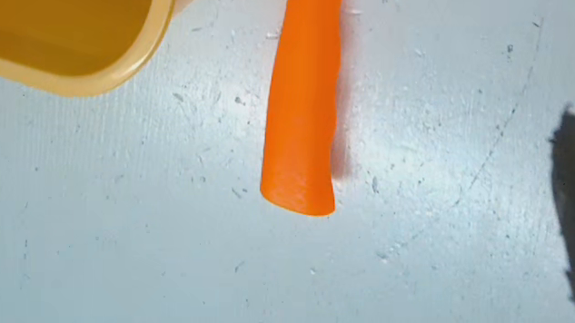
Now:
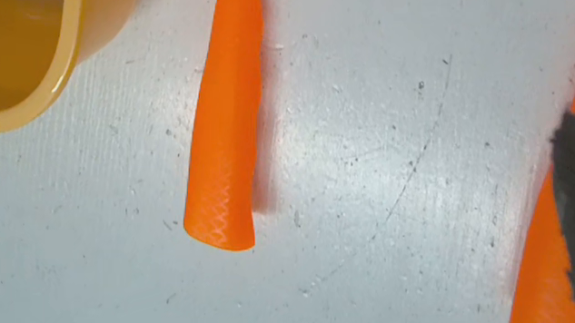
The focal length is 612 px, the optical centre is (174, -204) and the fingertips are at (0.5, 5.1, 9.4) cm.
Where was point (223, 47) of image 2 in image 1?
[300, 14]
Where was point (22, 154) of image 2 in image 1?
[80, 124]
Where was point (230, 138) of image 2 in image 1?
[307, 105]
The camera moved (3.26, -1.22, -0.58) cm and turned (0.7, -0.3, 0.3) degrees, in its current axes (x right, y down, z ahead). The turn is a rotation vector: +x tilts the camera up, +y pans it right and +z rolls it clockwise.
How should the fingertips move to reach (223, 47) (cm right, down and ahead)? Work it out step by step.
In image 1: (300, 14)
Lens distortion: small
Without the rotation = (300, 14) rotated by (-0.7, 0.3, -0.3) degrees = (305, 22)
Disparity in x = 305 - 223 = 82 px
Pixels from centre = 305 - 174 = 131 px
Depth = (focal length × move right - pixels from centre × move ahead) / disparity = (612 × 3.26 - 131 × (-0.58)) / 82 = (1995.12 - (-75.98)) / 82 = 2071.1 / 82 = 25.3 cm
Right of the camera ≈ 2.0 cm
Down from the camera ≈ 9.7 cm
From the fingertips = (right, down, depth) - fingertips = (2.0, 9.7, 25.3) - (0.5, 5.1, 9.4) = (1.5, 4.6, 15.9) cm
If I closed now, would that point be between the fingertips? no
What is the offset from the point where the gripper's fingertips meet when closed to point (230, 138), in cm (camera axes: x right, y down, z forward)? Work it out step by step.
In image 1: (307, 105)
Lens distortion: small
Without the rotation = (307, 105) rotated by (-0.7, 0.3, -0.3) degrees = (313, 114)
Disparity in x = 313 - 230 = 83 px
Pixels from centre = 313 - 174 = 139 px
Depth = (focal length × move right - pixels from centre × move ahead) / disparity = (612 × 3.26 - 139 × (-0.58)) / 83 = (1995.12 - (-80.62)) / 83 = 2075.74 / 83 = 25.0 cm
Right of the camera ≈ 2.2 cm
Down from the camera ≈ 13.0 cm
From the fingertips = (right, down, depth) - fingertips = (2.2, 13.0, 25.0) - (0.5, 5.1, 9.4) = (1.7, 7.9, 15.6) cm
If I closed now, would that point be between the fingertips? no
